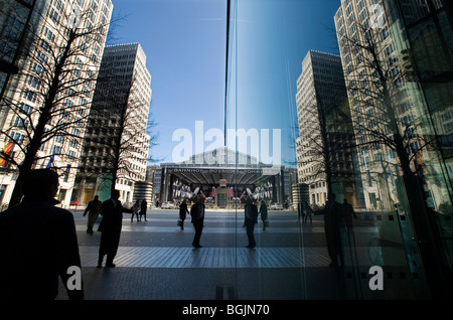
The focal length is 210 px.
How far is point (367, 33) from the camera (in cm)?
219.5
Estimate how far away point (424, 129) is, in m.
1.962
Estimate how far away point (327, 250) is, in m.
2.010
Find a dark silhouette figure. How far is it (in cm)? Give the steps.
Pixel: (111, 227)
Edges: (106, 266), (116, 190)
Span in pixels = sqrt((116 - 106)**2 + (266 - 190)**2) = 77 px
Actual span ~ 175.0 cm
Depth = focal length * actual span / span in pixels = 210 * 175.0 / 77 = 477.3 cm
